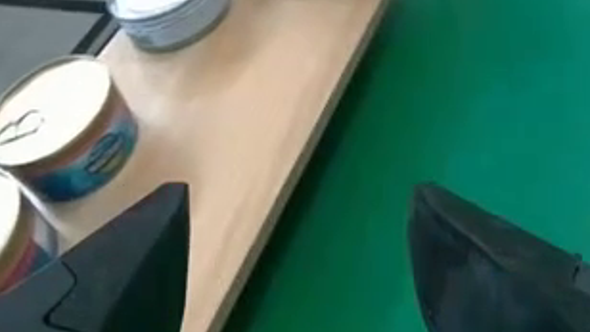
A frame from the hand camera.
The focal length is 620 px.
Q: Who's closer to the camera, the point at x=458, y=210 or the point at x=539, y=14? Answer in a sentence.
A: Weighing the point at x=458, y=210 against the point at x=539, y=14 for camera distance, the nearer is the point at x=458, y=210.
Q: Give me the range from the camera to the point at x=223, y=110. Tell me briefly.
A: The depth of the point at x=223, y=110 is 0.366 meters.
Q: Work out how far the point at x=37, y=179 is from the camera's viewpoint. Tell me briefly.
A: The camera depth at the point at x=37, y=179 is 0.341 meters.
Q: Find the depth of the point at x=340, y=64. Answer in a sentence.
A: Looking through the camera, the point at x=340, y=64 is about 0.361 meters away.
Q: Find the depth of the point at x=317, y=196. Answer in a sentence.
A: Measured from the camera, the point at x=317, y=196 is 0.366 meters away.
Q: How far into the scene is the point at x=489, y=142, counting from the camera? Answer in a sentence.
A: The camera is separated from the point at x=489, y=142 by 0.353 meters.
